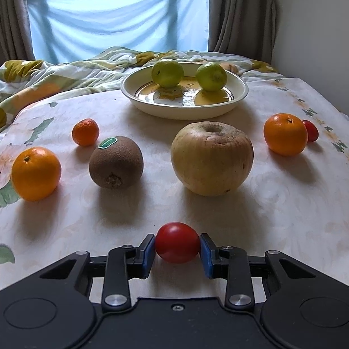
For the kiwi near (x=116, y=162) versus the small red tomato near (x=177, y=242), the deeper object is the kiwi.
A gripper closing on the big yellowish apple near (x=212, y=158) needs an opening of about 2.7 inches.
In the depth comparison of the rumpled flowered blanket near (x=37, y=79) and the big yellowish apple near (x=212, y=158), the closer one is the big yellowish apple.
